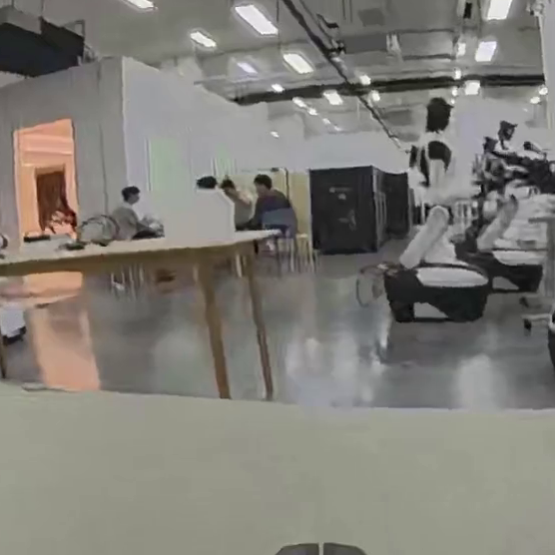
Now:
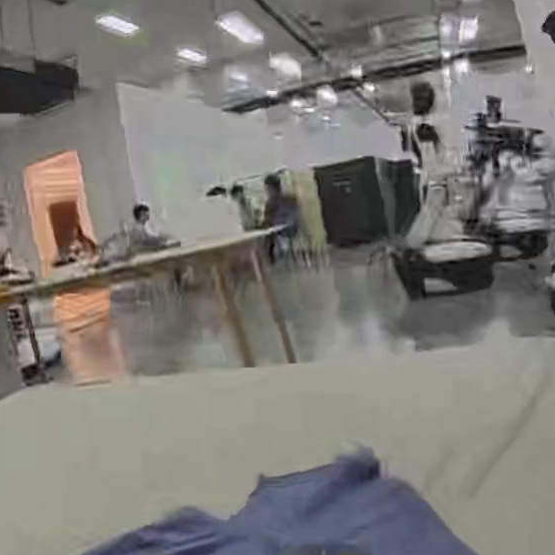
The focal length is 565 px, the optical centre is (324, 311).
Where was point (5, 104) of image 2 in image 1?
[6, 62]
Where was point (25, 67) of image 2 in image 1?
[31, 27]
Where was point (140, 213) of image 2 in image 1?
[129, 194]
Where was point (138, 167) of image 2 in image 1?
[132, 146]
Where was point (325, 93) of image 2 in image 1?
[331, 96]
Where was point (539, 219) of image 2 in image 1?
[536, 253]
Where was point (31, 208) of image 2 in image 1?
[18, 173]
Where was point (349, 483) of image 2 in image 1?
out of view
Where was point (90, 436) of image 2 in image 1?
[29, 469]
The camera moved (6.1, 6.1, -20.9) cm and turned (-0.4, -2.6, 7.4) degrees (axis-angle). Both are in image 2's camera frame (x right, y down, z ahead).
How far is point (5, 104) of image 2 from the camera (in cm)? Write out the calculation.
Same point in image 1: (6, 62)
Lens distortion: too large to triangulate
Depth ≈ 656.3 cm
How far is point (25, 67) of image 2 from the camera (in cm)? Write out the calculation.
Same point in image 1: (31, 27)
Lens distortion: too large to triangulate
Depth ≈ 605.2 cm
